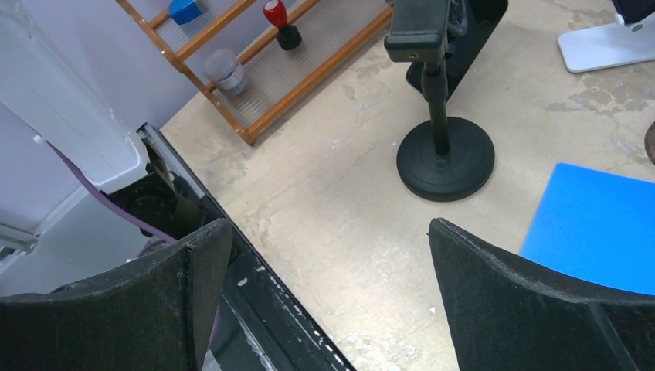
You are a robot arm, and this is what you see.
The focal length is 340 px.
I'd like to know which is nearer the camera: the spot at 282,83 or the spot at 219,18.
spot at 219,18
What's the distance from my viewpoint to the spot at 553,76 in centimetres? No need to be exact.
41
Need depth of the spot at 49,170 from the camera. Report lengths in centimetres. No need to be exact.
59
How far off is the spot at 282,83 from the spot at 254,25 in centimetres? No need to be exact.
19
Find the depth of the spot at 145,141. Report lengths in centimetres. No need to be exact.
39
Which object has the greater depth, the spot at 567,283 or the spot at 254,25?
spot at 254,25
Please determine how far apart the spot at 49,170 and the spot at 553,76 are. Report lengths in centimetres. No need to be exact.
81
